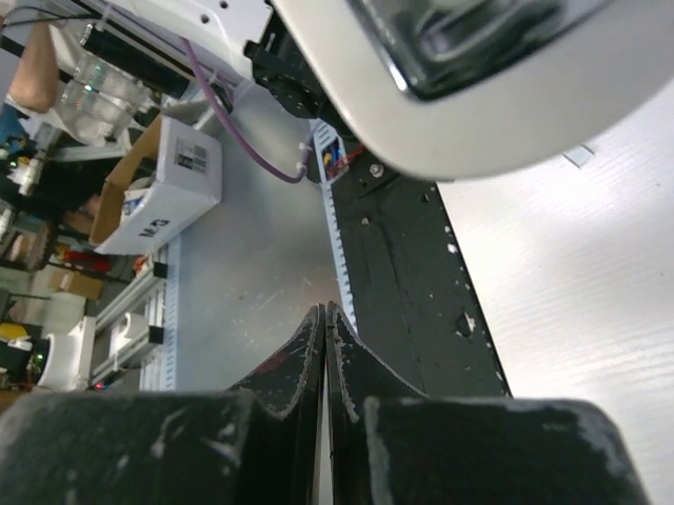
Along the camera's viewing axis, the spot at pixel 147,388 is 0.665 m out.
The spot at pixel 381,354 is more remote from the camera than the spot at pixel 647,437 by 0.135 m.
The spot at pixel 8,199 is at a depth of 2.479 m.
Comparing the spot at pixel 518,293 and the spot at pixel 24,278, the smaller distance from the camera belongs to the spot at pixel 518,293.
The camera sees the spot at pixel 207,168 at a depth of 0.651 m.
